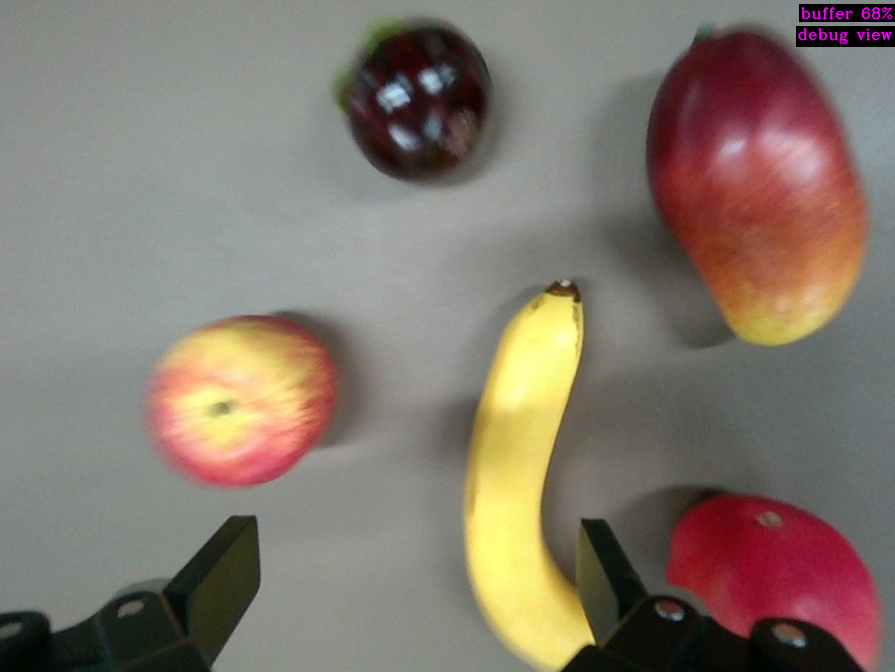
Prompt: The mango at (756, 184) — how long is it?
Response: 11.3 cm

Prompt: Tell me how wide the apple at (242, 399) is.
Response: 7.5 cm

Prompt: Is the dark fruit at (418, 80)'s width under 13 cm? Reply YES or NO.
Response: YES

